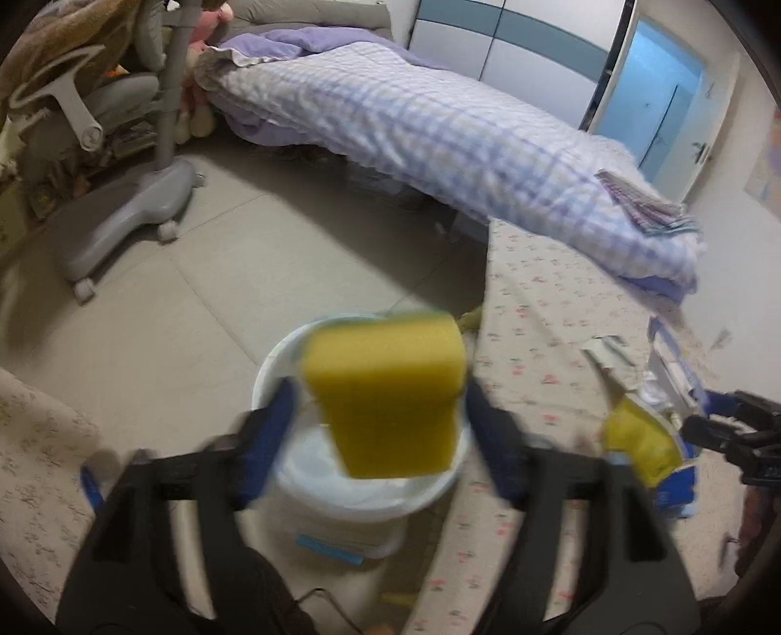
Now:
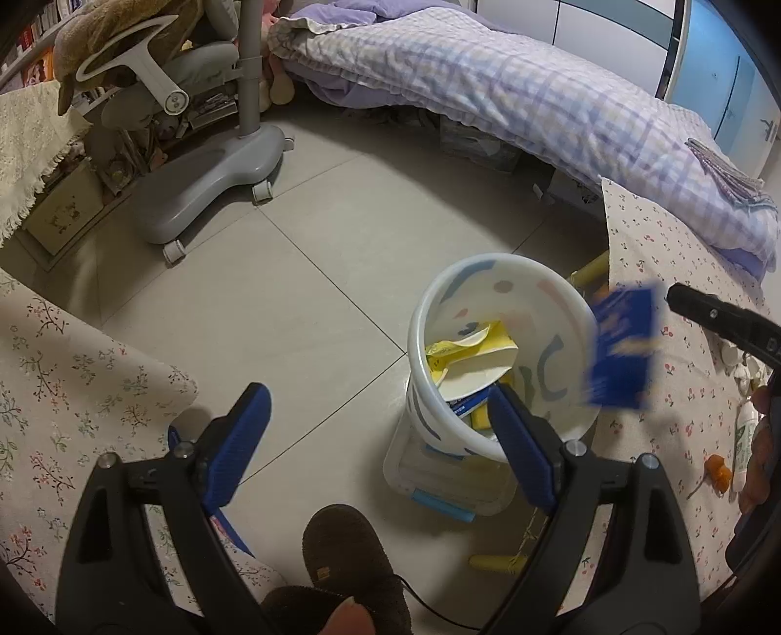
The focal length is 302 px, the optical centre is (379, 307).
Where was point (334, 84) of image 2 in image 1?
[248, 120]
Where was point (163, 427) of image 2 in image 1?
[75, 467]
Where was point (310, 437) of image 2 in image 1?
hidden
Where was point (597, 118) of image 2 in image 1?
[498, 155]
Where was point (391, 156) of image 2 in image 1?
[295, 195]
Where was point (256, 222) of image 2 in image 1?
[161, 262]
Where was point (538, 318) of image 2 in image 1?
hidden
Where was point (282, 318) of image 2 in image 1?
[178, 364]
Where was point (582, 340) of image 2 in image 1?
hidden
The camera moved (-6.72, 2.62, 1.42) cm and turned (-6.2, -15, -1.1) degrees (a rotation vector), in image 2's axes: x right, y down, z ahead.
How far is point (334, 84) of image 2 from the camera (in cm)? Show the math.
Match in image 1: (248, 120)
Lens distortion: too large to triangulate
Depth by eye ≈ 83.7 cm
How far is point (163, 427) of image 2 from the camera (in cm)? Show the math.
Match in image 1: (75, 467)
Lens distortion: too large to triangulate
Depth by eye ≈ 36.5 cm
